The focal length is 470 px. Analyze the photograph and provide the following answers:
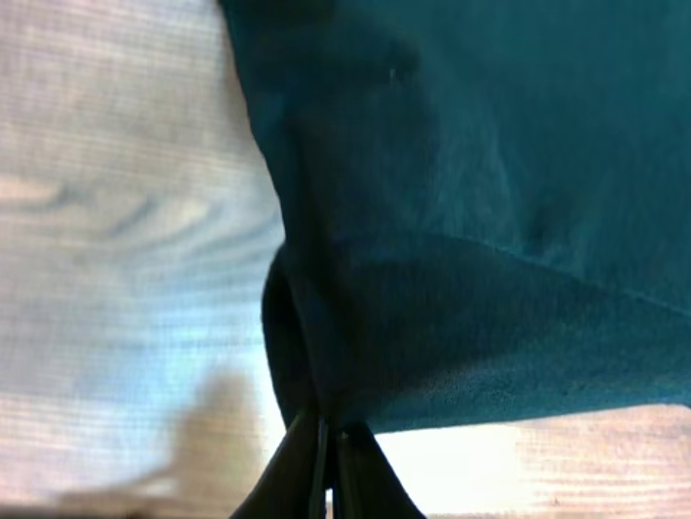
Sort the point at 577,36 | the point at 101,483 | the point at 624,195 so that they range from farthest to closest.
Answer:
1. the point at 101,483
2. the point at 624,195
3. the point at 577,36

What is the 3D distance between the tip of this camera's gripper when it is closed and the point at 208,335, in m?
0.172

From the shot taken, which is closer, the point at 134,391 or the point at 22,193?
the point at 22,193

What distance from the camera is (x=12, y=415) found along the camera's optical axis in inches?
9.81

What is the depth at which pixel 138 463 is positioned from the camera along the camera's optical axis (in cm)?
27.1

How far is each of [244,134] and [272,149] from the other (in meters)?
0.016

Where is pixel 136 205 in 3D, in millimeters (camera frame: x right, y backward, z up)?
(-102, -224, 26)

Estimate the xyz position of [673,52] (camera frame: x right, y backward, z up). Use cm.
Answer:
(16.6, -23.9, 10.5)

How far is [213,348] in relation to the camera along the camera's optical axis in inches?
10.01

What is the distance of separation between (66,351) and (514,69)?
27.1cm

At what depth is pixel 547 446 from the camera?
31.2 centimetres

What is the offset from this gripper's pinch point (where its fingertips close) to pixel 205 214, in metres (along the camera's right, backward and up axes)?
(-0.066, -0.135, 0.057)

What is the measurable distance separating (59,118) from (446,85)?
0.179 meters

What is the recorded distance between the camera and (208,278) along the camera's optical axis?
0.241m

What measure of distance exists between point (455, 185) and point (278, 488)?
0.636ft

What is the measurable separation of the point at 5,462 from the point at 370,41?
0.300 metres

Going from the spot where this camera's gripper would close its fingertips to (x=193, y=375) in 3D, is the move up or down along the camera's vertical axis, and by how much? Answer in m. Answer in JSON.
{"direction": "down", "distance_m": 0.030}

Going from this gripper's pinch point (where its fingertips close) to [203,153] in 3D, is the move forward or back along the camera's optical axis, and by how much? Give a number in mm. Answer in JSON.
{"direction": "forward", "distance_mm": 126}

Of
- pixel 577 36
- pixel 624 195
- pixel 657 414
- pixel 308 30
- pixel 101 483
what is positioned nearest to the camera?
pixel 308 30

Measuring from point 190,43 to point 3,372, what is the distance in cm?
19.5

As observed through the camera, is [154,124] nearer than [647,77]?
Yes

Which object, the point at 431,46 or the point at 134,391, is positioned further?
the point at 134,391

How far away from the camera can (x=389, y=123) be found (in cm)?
22.1

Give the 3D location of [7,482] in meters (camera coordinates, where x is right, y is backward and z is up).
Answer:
(-0.195, -0.262, -0.129)

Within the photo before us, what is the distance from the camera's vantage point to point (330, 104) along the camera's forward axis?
21.6 cm

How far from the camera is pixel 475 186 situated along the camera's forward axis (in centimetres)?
23.4

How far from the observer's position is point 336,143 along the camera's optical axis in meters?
0.218
